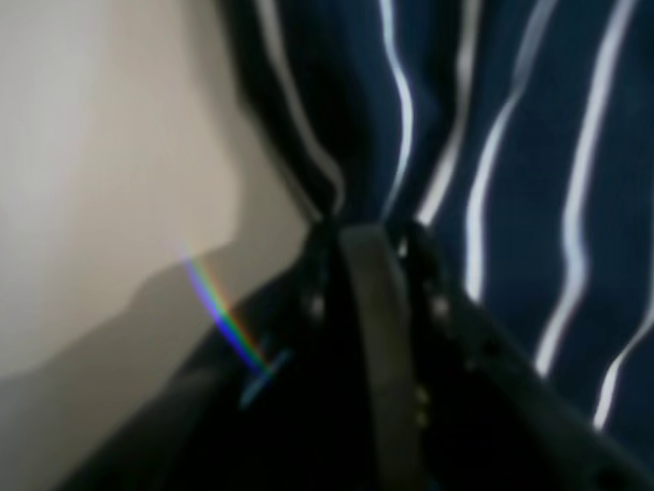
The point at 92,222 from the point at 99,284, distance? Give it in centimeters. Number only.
1.1
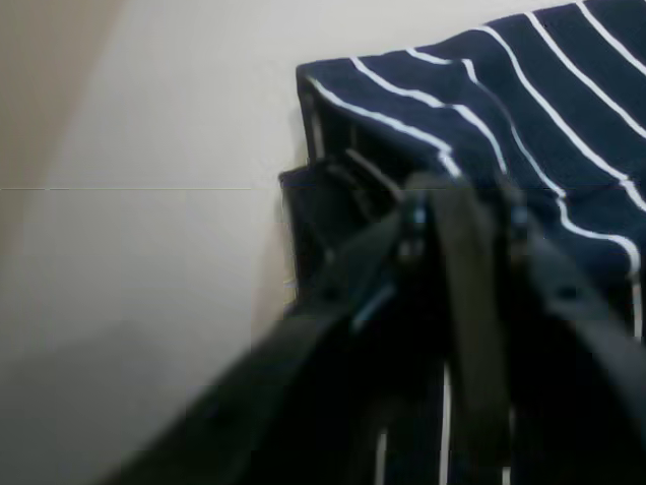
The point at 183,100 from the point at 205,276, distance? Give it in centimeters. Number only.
8.0
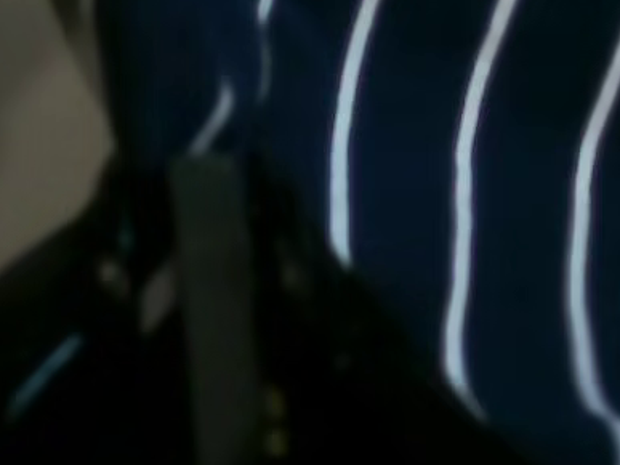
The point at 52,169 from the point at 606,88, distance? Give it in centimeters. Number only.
11.3
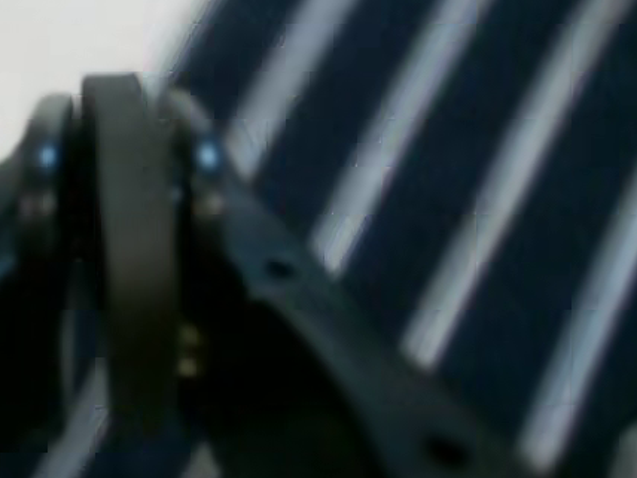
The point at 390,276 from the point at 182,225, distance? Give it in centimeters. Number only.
8.4
